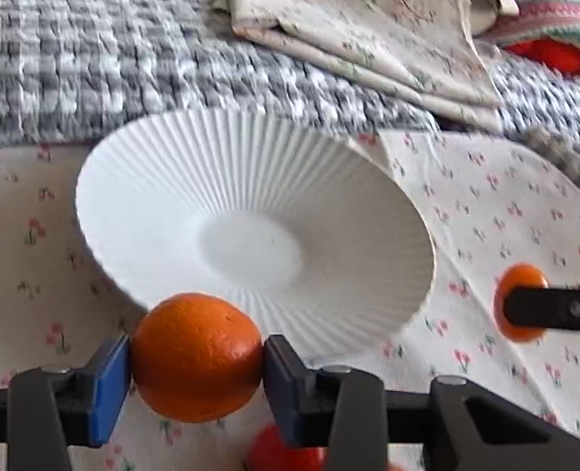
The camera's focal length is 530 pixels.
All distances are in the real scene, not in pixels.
**Say how far pixel <491, 431> is from pixel <45, 13>.**
about 438 millimetres

**From the camera's point of view, is pixel <61, 298> or pixel <45, 13> farther away?**
pixel <45, 13>

**Work out how far pixel <195, 256> is from the camera's viewpoint.**
about 309 millimetres

